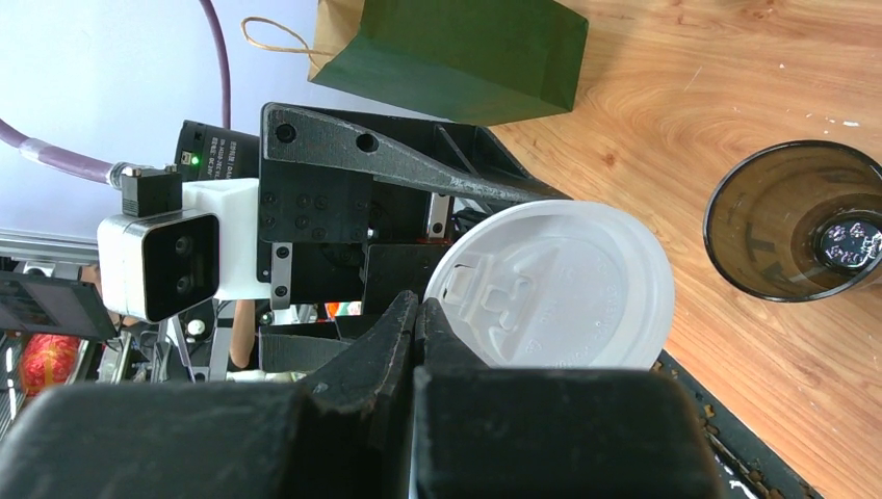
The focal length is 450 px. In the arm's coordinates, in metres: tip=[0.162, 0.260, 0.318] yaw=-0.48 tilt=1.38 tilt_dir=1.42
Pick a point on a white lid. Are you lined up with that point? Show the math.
White lid: pixel (552, 281)
Where the gripper would land, going straight down: (472, 307)
Offset right in the image ≈ 0.017 m
Offset up in the image ≈ 0.008 m
Image right, in the arm's axes = (cos(yaw), sin(yaw)) = (cos(-0.48), sin(-0.48)) = (0.887, -0.462)
Image up, in the arm's axes = (-sin(yaw), cos(yaw)) = (0.462, 0.887)
Move = offset right * image right + offset up * image up = 0.017 * (0.887, -0.462) + 0.008 * (0.462, 0.887) = (0.019, -0.001) m
Goal = tip + move = (0.162, 0.260) + (0.019, -0.001) = (0.181, 0.259) m
Length of the move = sqrt(0.019^2 + (-0.001)^2) = 0.019 m
Lined up (within 0.02 m)? 0.019 < 0.02, so yes
